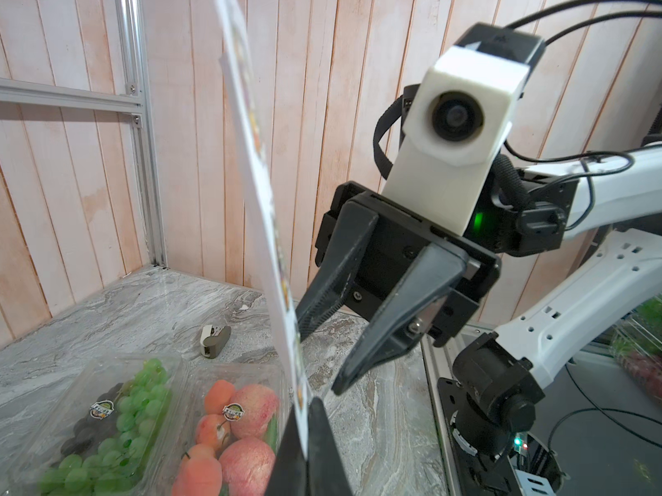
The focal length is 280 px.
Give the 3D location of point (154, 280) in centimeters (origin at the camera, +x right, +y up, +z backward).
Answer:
(-43.4, -7.4, -64.7)

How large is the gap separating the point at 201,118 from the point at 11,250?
426 mm

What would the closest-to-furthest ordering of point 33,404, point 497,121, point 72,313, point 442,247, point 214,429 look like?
point 497,121
point 442,247
point 214,429
point 33,404
point 72,313

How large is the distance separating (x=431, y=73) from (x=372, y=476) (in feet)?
1.309

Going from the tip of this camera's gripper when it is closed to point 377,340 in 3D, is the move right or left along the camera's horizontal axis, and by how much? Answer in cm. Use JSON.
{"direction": "right", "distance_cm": 2.8}

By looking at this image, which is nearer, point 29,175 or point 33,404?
point 33,404

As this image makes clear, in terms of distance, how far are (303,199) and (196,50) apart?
378 millimetres

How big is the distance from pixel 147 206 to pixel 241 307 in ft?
1.231

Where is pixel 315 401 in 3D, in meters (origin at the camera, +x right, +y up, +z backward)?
(-0.006, -0.048, -0.091)

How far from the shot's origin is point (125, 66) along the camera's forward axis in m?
0.585

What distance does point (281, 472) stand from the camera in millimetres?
62

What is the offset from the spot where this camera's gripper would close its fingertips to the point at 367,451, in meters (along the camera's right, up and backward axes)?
(0.055, -0.201, -0.275)

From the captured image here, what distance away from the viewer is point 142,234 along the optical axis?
0.706m

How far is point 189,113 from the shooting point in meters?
0.632

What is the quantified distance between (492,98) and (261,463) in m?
0.337

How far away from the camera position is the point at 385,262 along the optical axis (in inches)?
6.65

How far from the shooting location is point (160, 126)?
2.136 ft

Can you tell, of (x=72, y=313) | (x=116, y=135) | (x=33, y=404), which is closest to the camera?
(x=33, y=404)

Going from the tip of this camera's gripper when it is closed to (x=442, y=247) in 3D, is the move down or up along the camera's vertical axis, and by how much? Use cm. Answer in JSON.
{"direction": "up", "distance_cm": 5.2}

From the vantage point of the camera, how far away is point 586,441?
1.444ft

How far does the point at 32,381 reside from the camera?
371 millimetres

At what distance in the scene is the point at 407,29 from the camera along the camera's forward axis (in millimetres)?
529

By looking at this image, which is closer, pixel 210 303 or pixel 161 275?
pixel 210 303

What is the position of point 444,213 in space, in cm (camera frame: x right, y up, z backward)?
(6.4, 1.8, -16.5)

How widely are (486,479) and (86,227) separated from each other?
0.806 m

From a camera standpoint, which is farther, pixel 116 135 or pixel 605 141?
pixel 116 135

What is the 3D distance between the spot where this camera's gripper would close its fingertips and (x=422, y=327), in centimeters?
8.6
